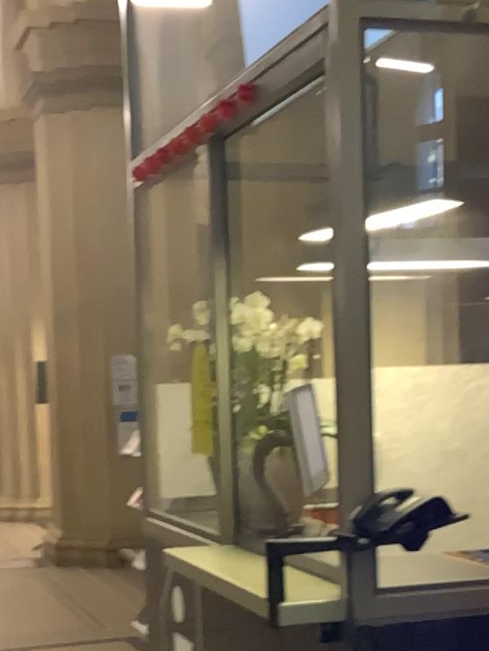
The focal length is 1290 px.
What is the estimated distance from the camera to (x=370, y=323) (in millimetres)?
3338

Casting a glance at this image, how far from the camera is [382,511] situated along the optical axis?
10.7 ft

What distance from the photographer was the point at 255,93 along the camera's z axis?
3925 millimetres

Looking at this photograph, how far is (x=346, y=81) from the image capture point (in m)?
3.38

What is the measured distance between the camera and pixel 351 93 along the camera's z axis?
3.38m

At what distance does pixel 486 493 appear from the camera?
135 inches
